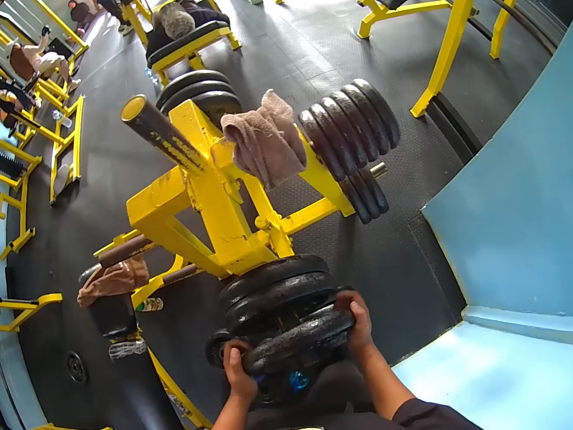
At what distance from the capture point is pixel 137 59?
202.7cm

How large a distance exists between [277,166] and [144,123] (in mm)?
242

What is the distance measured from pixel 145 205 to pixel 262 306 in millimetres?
301

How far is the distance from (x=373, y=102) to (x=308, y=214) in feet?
2.145

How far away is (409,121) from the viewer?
1471mm

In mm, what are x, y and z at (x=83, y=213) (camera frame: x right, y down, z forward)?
(-1828, -6, 1869)

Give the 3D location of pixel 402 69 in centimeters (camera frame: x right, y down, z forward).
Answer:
(84.5, -103.5, 156.2)

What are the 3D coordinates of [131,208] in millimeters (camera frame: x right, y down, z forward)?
(-320, -13, 483)

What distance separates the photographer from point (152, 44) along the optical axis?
139.0 centimetres

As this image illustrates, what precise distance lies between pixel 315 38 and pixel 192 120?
1775 mm

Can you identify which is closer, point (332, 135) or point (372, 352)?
point (372, 352)

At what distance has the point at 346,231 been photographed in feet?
4.537

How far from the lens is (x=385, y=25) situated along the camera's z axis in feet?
5.015

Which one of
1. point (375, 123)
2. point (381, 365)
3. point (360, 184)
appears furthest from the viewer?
point (360, 184)

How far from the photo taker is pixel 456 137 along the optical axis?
131.6cm

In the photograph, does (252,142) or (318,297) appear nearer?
(252,142)

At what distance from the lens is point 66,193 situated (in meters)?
1.838

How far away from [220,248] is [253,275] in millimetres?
78

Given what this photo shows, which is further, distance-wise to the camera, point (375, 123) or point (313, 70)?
point (313, 70)

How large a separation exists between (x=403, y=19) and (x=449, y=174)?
1.222 meters

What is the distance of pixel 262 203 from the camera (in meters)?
1.181

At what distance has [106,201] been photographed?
1900 millimetres

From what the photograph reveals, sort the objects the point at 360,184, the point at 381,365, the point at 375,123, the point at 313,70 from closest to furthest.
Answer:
the point at 381,365, the point at 375,123, the point at 360,184, the point at 313,70
